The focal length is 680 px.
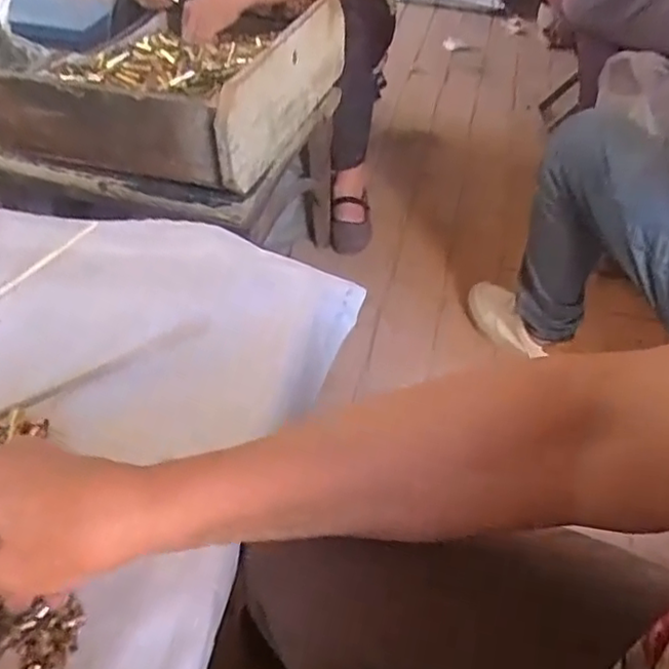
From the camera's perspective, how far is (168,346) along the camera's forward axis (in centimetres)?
47.2

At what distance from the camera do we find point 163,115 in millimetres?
848

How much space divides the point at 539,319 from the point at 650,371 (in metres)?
0.939

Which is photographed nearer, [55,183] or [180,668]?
[180,668]

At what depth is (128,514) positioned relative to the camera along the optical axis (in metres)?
0.309

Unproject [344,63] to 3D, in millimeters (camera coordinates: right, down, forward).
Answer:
(19, -488, 1212)

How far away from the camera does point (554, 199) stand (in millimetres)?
932

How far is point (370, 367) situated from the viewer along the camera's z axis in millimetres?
1382

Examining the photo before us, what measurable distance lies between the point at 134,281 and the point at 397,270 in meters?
0.984

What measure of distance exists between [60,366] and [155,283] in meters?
0.093

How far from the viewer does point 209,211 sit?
90.5cm

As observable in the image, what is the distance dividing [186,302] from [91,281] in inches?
3.32

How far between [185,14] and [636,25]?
1228 mm

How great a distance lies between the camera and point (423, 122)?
2.184m

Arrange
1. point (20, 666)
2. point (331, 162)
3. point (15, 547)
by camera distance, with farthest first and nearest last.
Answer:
point (331, 162) > point (20, 666) > point (15, 547)

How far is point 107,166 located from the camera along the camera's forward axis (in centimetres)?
93.6

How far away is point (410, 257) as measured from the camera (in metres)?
1.484

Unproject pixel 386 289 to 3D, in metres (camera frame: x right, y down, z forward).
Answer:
(0.113, -0.096, 1.441)

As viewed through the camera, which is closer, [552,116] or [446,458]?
[446,458]

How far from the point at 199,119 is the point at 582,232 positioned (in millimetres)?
553

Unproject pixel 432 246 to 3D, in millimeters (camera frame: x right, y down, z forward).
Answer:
(219, -195, 1488)

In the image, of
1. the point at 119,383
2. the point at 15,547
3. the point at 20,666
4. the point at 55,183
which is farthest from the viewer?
the point at 55,183

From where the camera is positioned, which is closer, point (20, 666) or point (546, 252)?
point (20, 666)
